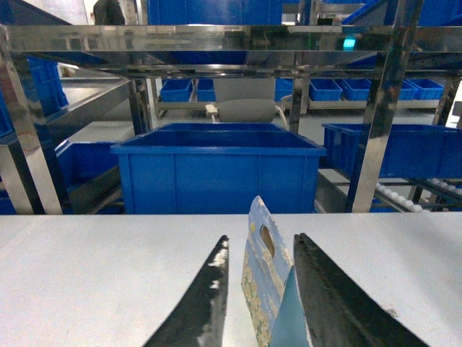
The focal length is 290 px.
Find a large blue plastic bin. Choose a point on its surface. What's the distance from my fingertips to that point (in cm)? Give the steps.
Where the fingertips would meet: at (263, 244), depth ~ 10.0 cm
Large blue plastic bin: at (183, 173), depth ~ 64.7 cm
Ahead = object depth - fingertip depth = 64.7 - 10.0 = 54.7 cm
Right of the fingertips ~ -13.1 cm
Down from the fingertips ~ -3.6 cm
Total distance = sqrt(ahead**2 + right**2 + down**2) = sqrt(54.7**2 + (-13.1)**2 + (-3.6)**2) = 56.4 cm
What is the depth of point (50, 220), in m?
0.578
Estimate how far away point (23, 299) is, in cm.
40.8
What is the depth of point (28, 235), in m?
0.537
